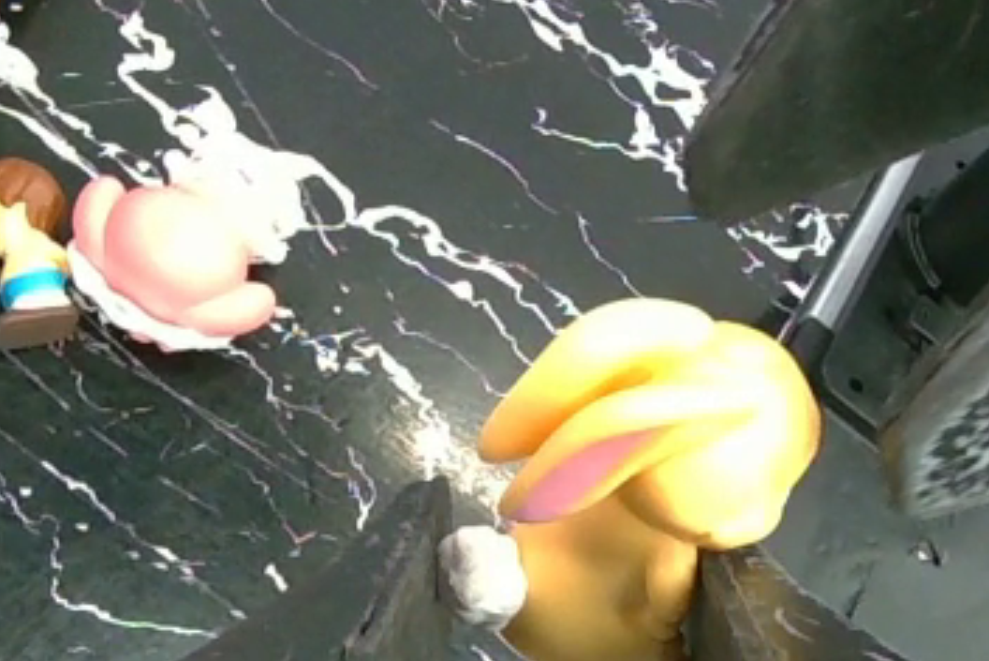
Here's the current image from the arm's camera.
Distance of the brown toy seen at (x=12, y=198) from the lens?
a) 29.4cm
b) 58.9cm
c) 118.2cm
-> a
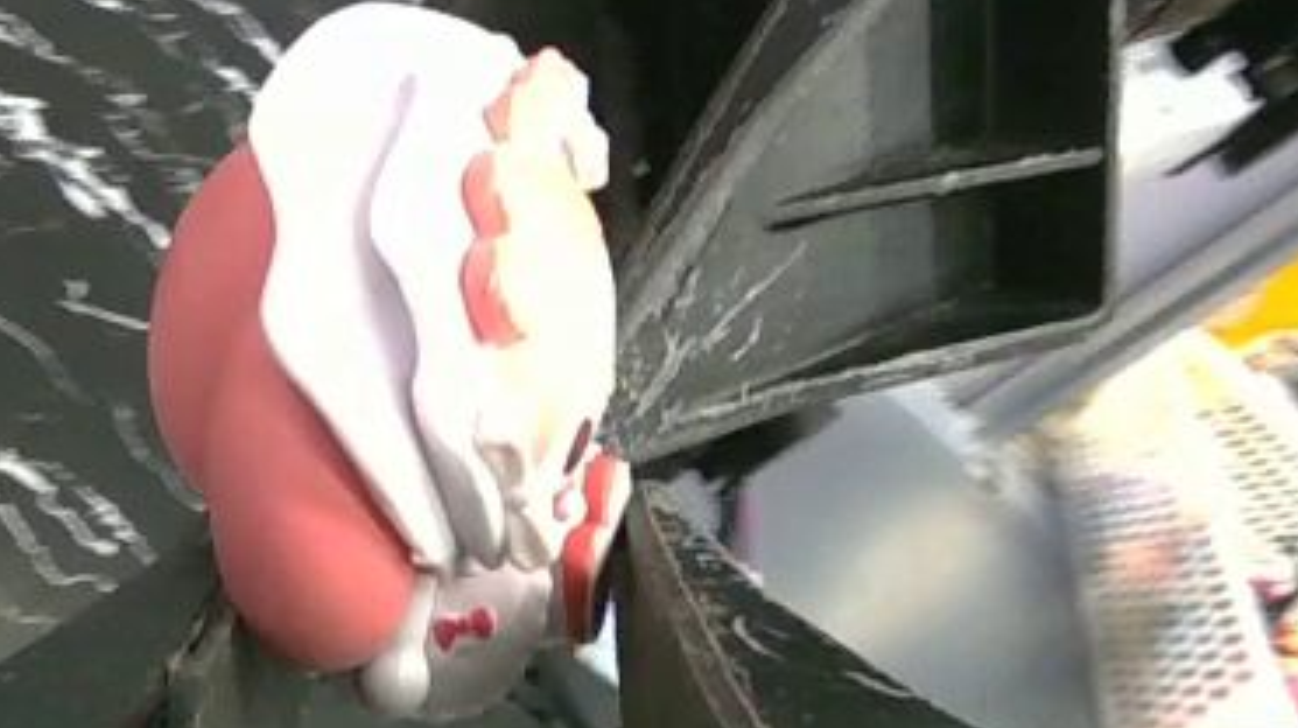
Distance of the pink plastic toy seen at (x=386, y=288) from the lens?
a) 9.5cm
b) 6.5cm
-> a
